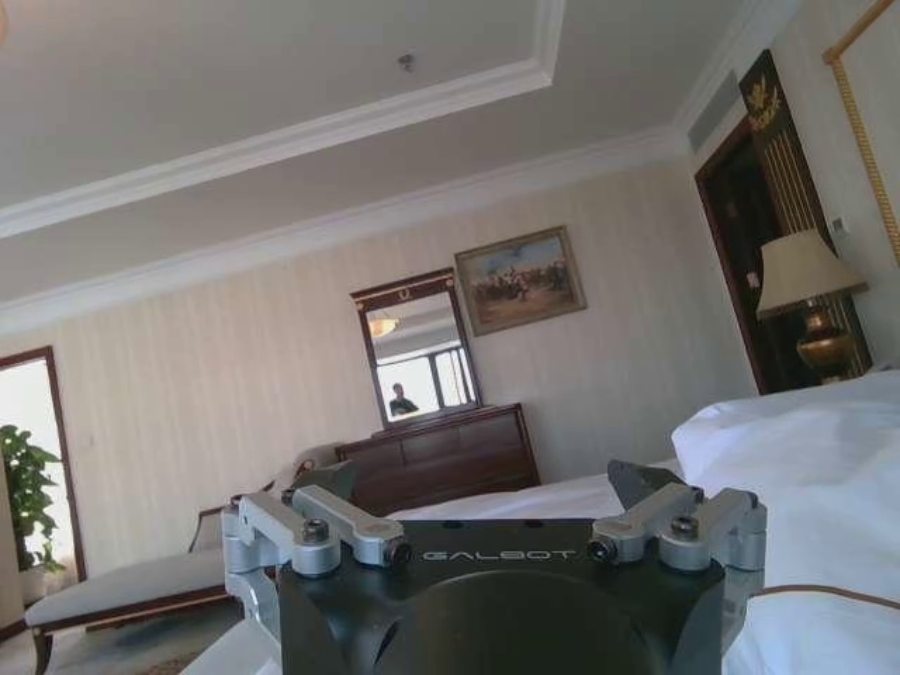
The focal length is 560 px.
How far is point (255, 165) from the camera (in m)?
3.10
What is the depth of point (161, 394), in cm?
406.2
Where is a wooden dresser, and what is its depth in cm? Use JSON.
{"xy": [470, 453], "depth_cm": 335.6}
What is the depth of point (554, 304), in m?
3.87
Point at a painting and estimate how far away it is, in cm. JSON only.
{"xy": [521, 280], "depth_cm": 390.6}
